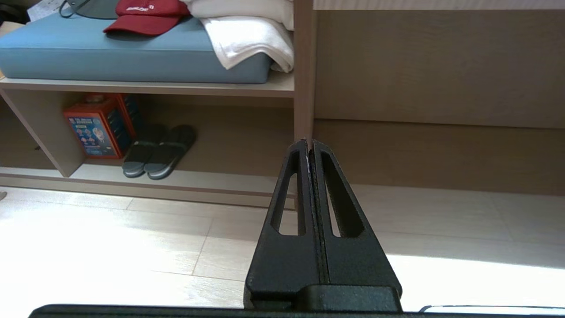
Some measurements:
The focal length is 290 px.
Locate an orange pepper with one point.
not in this picture
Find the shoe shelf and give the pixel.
(220, 181)
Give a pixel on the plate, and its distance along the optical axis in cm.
no plate in this image
